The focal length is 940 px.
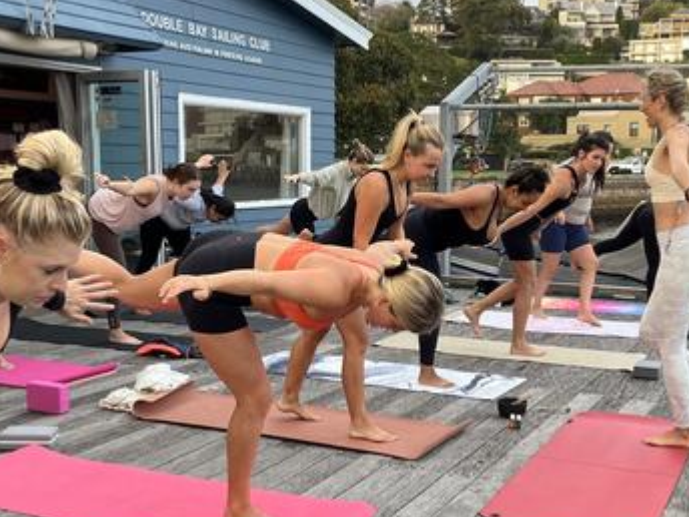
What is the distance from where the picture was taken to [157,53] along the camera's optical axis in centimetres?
992

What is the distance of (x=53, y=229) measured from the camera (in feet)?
6.89

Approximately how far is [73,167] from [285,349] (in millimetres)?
4812

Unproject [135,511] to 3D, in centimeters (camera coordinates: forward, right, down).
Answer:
(374, -84, 101)

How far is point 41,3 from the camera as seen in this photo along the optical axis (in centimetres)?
826

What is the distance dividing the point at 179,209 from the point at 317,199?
56.9 inches

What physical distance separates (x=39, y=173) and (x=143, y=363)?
4494mm

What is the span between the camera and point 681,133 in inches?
171

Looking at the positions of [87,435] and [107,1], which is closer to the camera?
[87,435]

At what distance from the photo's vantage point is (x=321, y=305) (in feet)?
10.2

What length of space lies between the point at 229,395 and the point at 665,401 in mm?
2614

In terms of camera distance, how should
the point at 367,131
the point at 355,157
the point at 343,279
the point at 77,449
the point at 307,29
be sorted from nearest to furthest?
the point at 343,279, the point at 77,449, the point at 355,157, the point at 307,29, the point at 367,131

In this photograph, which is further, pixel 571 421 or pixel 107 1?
pixel 107 1

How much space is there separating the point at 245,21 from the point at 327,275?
28.4ft

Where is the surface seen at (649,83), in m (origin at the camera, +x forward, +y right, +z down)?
(4.45, 1.44, -0.82)

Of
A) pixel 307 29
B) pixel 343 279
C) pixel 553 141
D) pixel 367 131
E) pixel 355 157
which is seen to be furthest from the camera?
pixel 553 141

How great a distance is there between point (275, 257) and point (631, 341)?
194 inches

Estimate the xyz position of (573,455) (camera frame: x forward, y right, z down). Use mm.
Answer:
(4468, 1099, 946)

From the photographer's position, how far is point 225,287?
2937mm

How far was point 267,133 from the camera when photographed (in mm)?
11737

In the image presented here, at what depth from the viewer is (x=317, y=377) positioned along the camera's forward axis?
6.13 m

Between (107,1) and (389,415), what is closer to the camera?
(389,415)

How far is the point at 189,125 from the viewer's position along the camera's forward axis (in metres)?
10.4
